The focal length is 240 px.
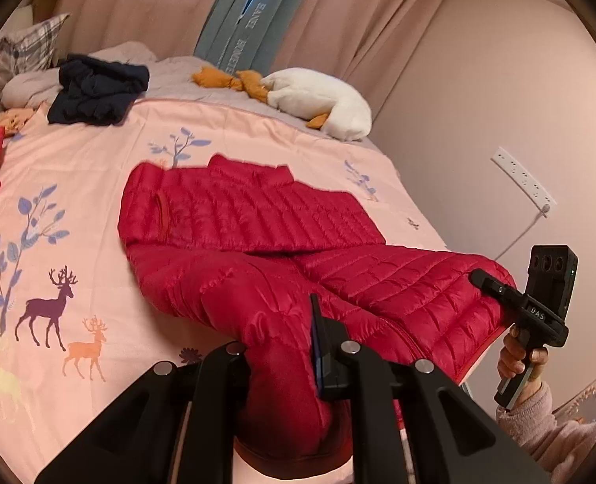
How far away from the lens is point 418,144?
51.36 inches

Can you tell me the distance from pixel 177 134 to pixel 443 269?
663 millimetres

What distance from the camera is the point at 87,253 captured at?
24.3 centimetres

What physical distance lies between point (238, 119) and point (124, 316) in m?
0.633

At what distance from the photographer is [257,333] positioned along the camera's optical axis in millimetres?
94

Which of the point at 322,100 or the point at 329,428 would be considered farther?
the point at 322,100

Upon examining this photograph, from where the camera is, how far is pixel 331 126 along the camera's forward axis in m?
0.841

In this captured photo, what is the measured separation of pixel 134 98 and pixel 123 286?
0.575m

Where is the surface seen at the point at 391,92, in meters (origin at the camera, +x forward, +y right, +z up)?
(1.446, 0.692, 1.097)

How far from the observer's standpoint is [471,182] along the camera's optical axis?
1012 mm

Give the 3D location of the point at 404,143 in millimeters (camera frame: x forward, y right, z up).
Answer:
(1401, 707, 650)

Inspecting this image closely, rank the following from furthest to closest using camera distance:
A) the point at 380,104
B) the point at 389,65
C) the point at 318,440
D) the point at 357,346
the point at 380,104
the point at 389,65
the point at 357,346
the point at 318,440

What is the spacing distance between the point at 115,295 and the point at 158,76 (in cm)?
91.8

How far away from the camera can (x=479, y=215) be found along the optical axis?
98.2 centimetres

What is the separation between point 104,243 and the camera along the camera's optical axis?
26.8 centimetres

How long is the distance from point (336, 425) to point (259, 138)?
759 mm

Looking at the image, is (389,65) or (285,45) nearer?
(285,45)

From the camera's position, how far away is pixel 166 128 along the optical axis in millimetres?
549

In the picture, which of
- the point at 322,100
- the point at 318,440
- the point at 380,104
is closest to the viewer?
the point at 318,440

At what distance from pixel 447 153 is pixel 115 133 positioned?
1505 millimetres

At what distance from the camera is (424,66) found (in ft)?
3.813

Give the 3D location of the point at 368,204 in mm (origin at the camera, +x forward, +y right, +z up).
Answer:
(704, 211, 112)

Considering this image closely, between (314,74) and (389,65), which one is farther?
(389,65)
